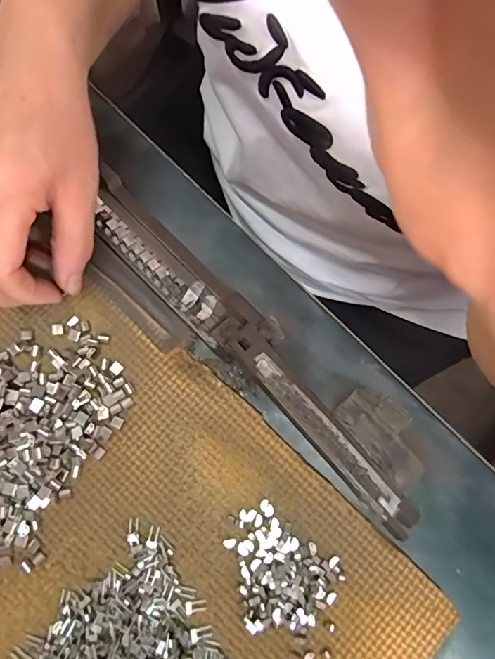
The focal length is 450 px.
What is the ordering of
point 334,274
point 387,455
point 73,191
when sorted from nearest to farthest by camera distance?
point 73,191, point 387,455, point 334,274

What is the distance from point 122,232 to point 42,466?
0.14 metres

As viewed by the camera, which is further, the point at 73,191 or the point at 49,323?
the point at 49,323

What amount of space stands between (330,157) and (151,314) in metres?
0.14

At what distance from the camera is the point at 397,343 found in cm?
44.1

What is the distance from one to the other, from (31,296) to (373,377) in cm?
20.1

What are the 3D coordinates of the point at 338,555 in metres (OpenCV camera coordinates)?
(0.050, 0.125, 0.251)

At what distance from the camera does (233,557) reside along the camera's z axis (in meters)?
0.25

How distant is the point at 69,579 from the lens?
25.0 centimetres

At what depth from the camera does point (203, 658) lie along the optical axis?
23.9cm

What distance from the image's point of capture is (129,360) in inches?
10.61

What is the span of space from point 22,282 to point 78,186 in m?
0.06

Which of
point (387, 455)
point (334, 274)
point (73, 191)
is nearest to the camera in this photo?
point (73, 191)

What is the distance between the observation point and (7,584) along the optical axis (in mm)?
250

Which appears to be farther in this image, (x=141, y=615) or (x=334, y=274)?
(x=334, y=274)

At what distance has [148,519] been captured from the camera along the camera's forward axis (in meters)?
0.26

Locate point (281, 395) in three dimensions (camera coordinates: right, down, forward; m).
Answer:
(0.019, 0.037, 0.254)

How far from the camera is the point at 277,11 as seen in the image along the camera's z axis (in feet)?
0.68

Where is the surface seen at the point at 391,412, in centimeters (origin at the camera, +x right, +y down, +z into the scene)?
(8.7, 5.0, 27.5)

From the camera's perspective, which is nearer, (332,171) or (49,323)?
(332,171)

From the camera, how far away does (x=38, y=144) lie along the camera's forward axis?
0.22m

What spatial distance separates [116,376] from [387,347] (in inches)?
10.92

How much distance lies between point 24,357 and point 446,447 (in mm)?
257
